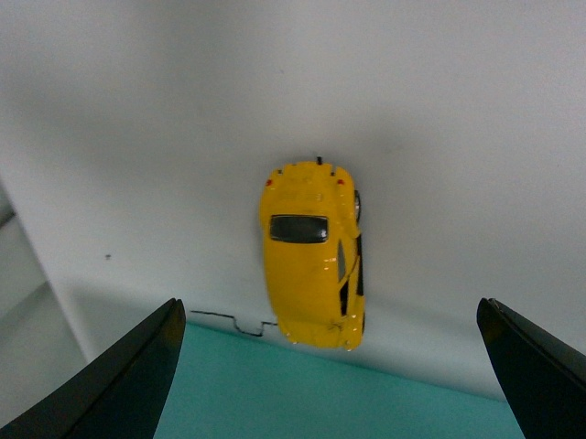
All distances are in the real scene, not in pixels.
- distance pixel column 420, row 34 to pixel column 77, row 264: 0.258 m
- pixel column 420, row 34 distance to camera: 0.135 m
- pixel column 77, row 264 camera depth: 0.261 m
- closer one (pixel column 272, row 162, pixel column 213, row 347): Pixel column 272, row 162
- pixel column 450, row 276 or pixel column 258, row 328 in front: Pixel column 450, row 276
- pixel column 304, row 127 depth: 0.165 m
